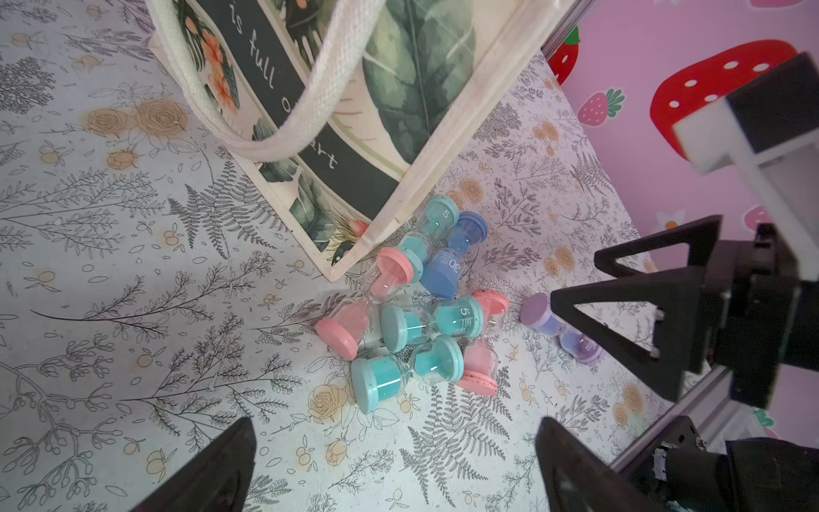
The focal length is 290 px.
**Figure out whether the bag handle at pixel (354, 18) lies left or right of the hand.**
left

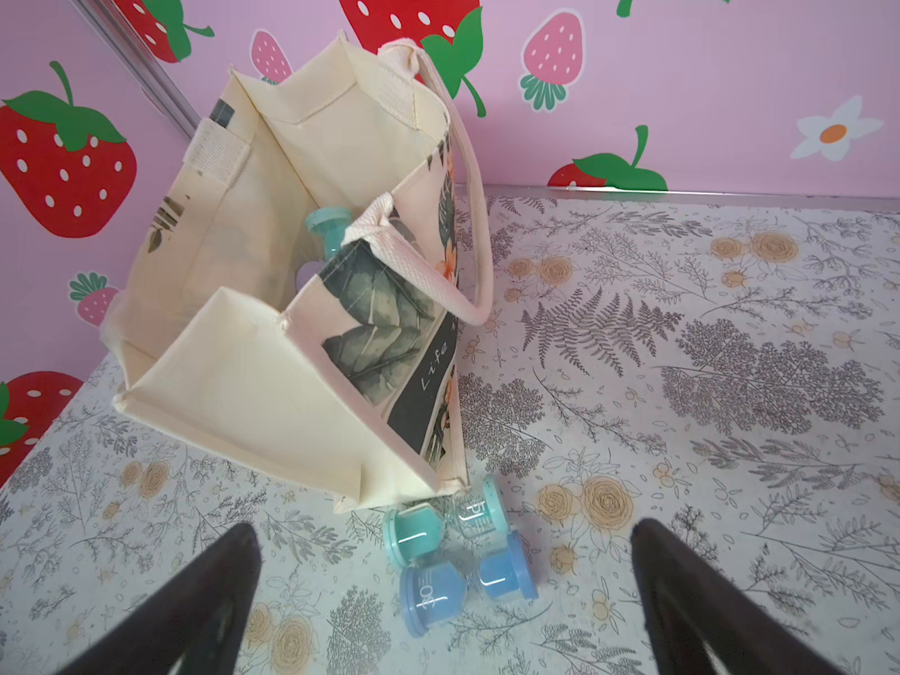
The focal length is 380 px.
**Figure out whether the canvas bag at pixel (264, 373) lies left or right of the hand.**
left

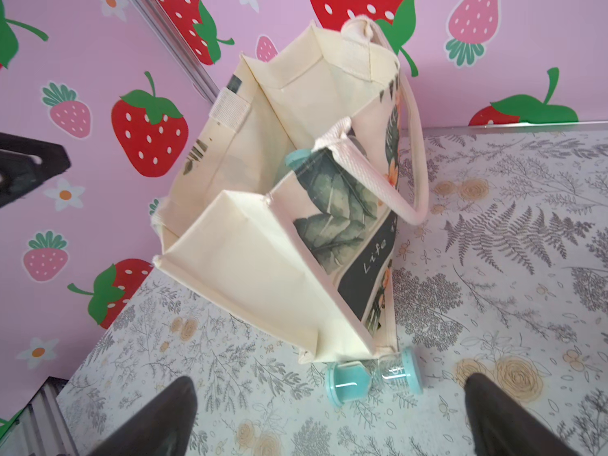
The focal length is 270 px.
**Figure out whether the canvas bag at pixel (283, 249) lies left or right of the hand.**
left

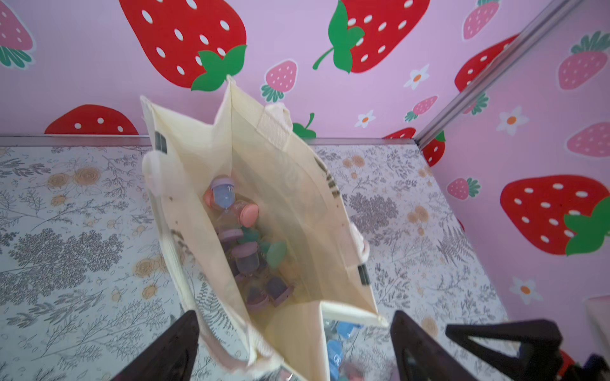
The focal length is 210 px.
**Figure out whether the canvas bag at pixel (251, 147) lies left or right of the hand.**
left

